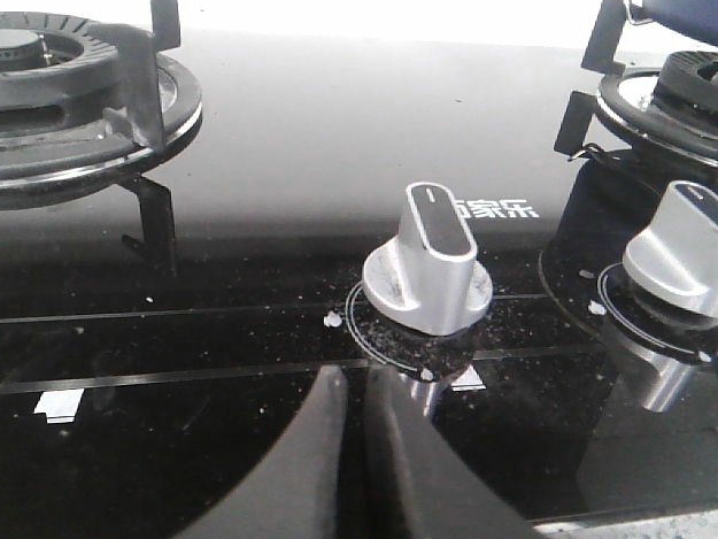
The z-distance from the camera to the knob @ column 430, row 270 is 7 inches.
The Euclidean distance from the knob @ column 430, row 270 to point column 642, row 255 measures 4 inches.
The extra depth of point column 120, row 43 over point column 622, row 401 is 2 inches.
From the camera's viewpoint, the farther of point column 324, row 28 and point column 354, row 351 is point column 324, row 28.
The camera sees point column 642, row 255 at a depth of 8 inches.
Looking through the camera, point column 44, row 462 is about 6 inches away.
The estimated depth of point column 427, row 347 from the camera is 7 inches.
